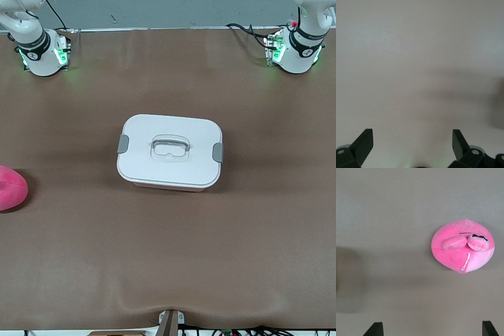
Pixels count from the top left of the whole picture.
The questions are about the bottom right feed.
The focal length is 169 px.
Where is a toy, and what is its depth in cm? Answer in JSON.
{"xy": [461, 244], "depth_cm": 40.5}
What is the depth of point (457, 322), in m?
0.646
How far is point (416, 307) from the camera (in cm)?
63.6
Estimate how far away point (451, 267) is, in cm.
49.4
